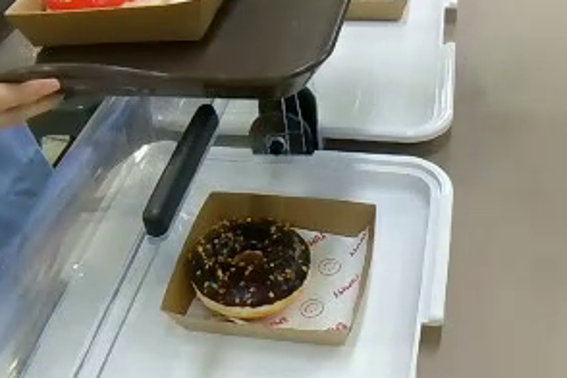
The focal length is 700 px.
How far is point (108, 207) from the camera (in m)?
0.624
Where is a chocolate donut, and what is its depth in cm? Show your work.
Pixel: (251, 261)
Opposite edges: (191, 269), (309, 269)
Apparent size = 309 - 191 = 118 px
True size: about 9.3 cm
Depth = focal length * true size / apparent size = 700 * 9.3 / 118 = 55.2 cm
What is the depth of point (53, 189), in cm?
62.0
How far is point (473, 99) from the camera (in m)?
0.774
